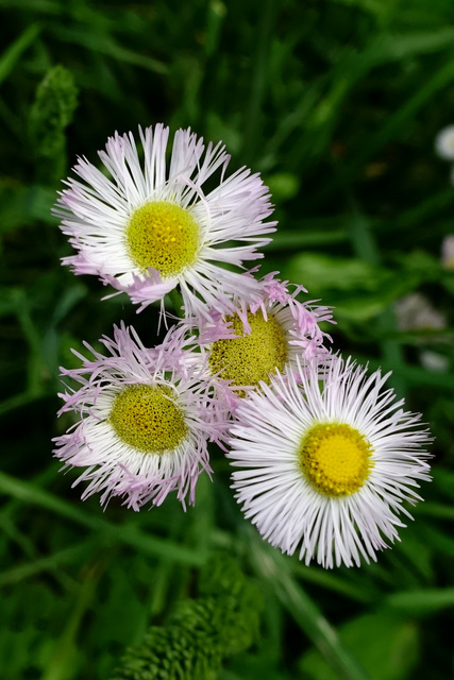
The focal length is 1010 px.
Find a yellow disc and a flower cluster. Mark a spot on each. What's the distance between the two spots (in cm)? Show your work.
Yellow disc: at (250, 351), depth ≈ 10.5 cm
Flower cluster: at (223, 360), depth ≈ 10.5 cm
Gap across the image ≈ 0.3 cm
Depth gap = 10.5 − 10.5 = 0.0 cm
Total distance = √(gap across the image² + depth gap²) = √(0.3² + 0.0²) = 0.3 cm
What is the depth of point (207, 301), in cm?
9.9
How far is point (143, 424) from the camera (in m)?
0.11
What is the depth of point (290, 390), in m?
0.10
